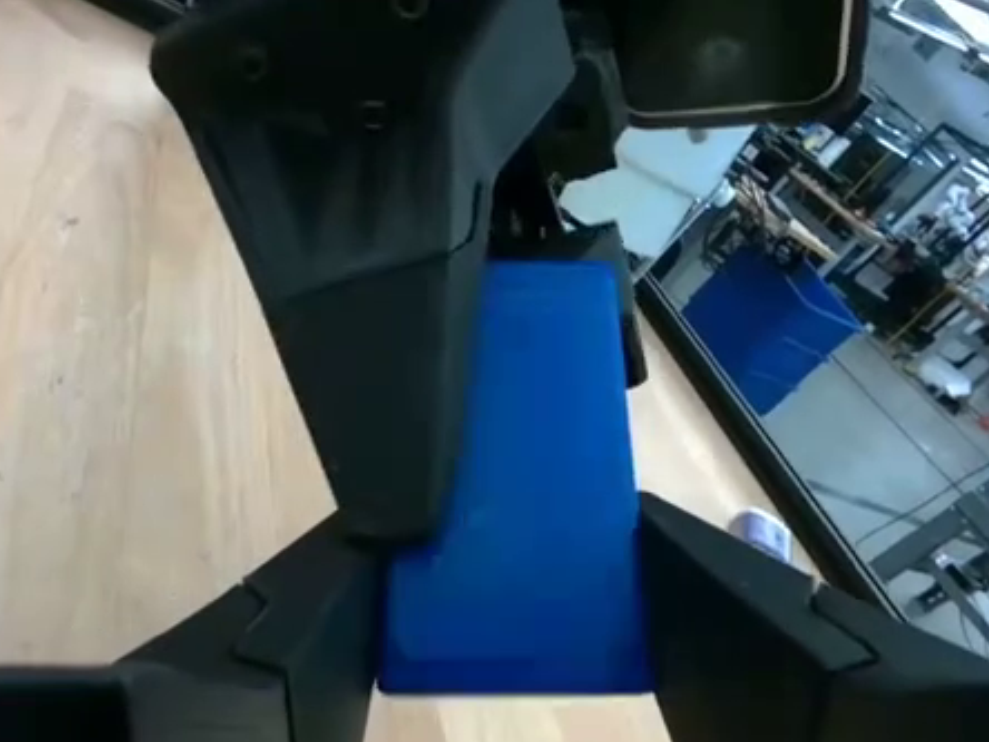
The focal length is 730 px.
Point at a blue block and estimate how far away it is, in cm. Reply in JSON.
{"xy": [513, 618], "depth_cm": 9.0}
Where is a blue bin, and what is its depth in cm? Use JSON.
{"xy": [771, 319], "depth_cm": 294.9}
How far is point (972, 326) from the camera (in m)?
4.726
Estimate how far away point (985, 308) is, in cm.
466.4
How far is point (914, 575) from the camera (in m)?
2.649
